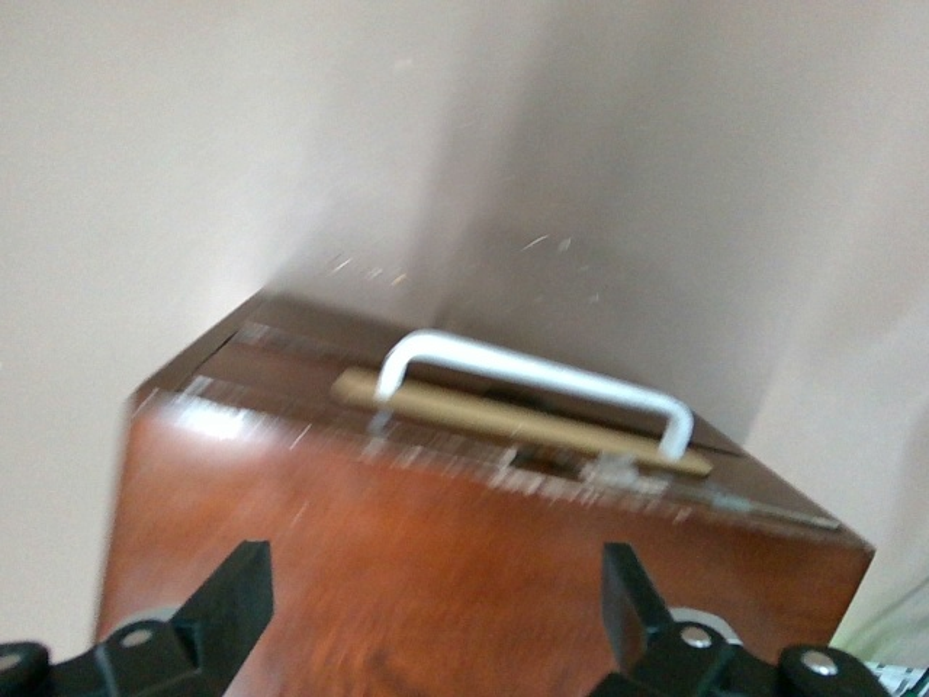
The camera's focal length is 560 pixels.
Distance from the claw tips to the white handle is estimated at 12.7 centimeters.
